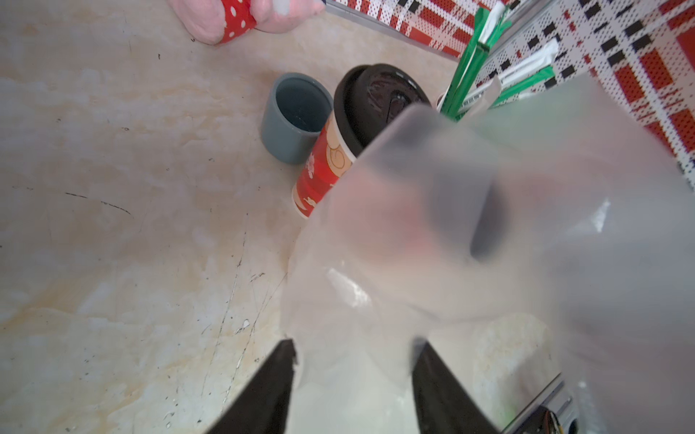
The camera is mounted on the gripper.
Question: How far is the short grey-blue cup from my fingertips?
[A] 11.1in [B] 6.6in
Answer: A

